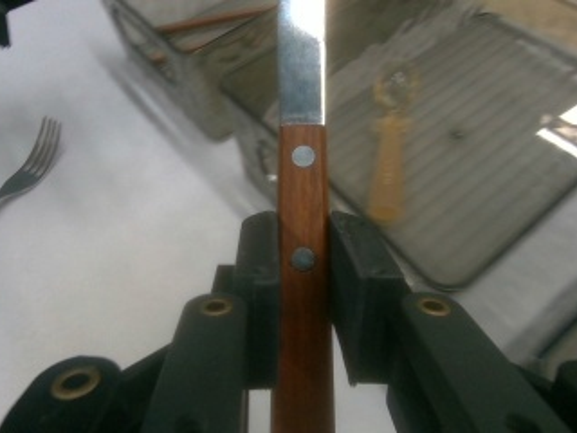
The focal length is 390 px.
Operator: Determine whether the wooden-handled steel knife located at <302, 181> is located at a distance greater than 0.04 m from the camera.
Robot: Yes
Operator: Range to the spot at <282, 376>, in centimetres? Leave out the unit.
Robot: 8.1
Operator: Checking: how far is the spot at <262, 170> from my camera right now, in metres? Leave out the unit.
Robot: 0.227
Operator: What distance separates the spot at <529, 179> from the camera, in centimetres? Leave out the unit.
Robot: 25.2
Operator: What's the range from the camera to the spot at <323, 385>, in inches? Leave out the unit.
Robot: 3.2
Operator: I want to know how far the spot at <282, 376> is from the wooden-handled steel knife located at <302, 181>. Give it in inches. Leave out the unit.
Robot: 1.7
